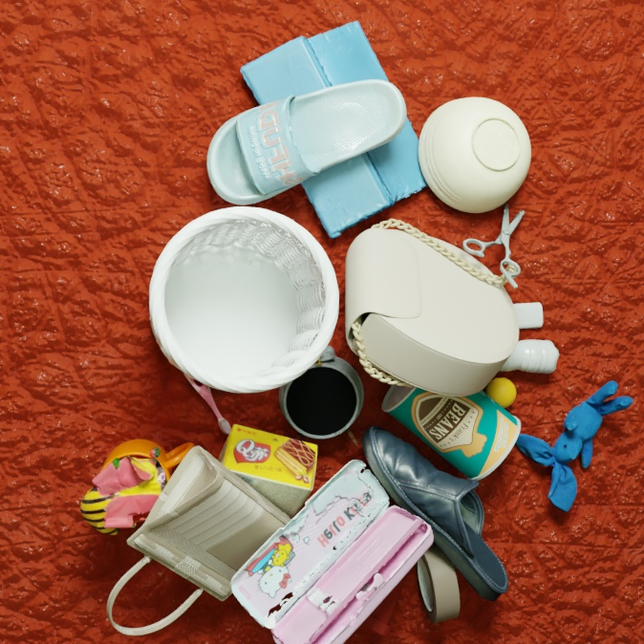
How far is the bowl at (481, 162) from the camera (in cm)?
110.7
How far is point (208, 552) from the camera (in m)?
0.92
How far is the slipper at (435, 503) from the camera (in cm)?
107.2
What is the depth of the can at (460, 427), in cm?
109.3
